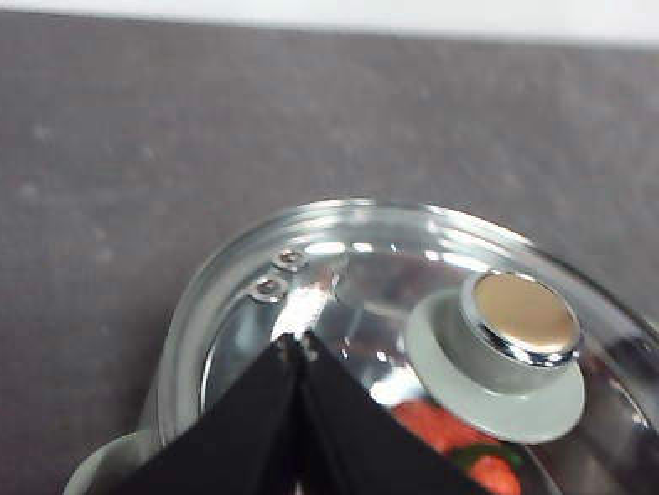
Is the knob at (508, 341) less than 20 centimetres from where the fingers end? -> Yes.
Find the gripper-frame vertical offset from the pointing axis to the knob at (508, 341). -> Down by 6.3 centimetres.
